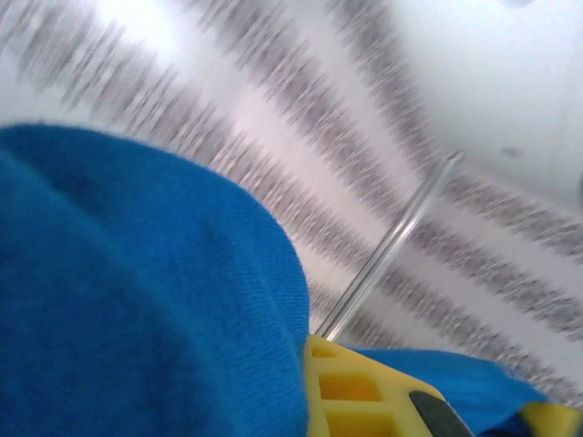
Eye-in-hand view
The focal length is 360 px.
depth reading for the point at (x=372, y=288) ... 0.866 m
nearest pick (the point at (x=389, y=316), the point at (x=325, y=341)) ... the point at (x=325, y=341)
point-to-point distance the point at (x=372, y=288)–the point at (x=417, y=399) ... 0.837 m
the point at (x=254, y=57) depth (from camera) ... 0.404 m
